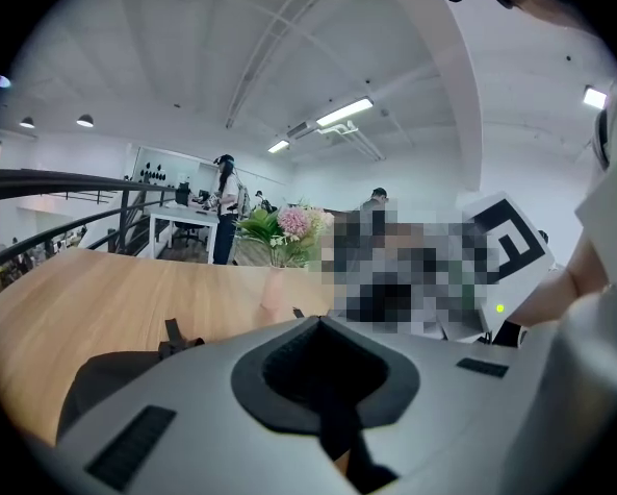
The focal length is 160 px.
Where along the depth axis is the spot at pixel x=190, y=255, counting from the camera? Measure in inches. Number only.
88.2
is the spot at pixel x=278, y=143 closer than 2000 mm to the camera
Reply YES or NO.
NO
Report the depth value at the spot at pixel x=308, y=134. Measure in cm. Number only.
326.0
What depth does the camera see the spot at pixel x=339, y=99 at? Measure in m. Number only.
2.246
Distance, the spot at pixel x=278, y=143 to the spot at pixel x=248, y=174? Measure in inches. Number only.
72.7
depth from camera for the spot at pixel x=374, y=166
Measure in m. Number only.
3.129
